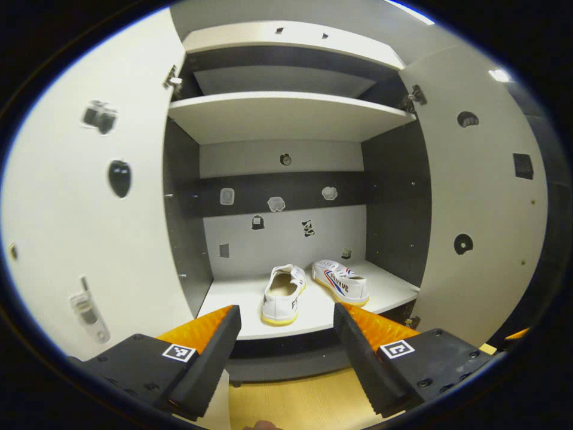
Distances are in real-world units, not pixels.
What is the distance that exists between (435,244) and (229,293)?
46.8 cm

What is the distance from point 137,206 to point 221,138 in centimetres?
36.4

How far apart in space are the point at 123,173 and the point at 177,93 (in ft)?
0.694

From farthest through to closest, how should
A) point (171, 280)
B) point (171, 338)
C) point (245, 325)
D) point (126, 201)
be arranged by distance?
point (245, 325) → point (171, 280) → point (126, 201) → point (171, 338)

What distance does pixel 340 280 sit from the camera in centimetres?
36.3

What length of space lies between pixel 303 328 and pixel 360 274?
0.881 feet

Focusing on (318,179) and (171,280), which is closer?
(171,280)

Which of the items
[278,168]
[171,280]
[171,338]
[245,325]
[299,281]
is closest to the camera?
[171,338]

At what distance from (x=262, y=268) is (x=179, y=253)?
28.7cm

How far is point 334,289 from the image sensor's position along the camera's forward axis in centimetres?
37.5

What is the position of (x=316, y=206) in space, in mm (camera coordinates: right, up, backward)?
(84, 26, -520)

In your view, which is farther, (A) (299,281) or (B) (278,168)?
(B) (278,168)

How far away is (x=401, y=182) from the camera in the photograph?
395mm

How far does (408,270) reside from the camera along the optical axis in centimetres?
37.2

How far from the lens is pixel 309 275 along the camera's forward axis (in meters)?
0.501

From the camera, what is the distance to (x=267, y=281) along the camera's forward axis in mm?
470

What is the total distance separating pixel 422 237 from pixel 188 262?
1.577ft

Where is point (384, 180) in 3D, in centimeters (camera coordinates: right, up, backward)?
(26.4, 10.6, -45.9)

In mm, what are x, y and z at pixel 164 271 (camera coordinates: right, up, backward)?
(-150, -80, -192)

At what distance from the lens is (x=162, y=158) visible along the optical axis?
0.226m

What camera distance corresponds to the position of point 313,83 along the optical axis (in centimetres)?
41.7

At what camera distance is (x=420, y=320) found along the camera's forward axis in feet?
0.946

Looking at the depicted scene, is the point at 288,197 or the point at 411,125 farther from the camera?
the point at 288,197
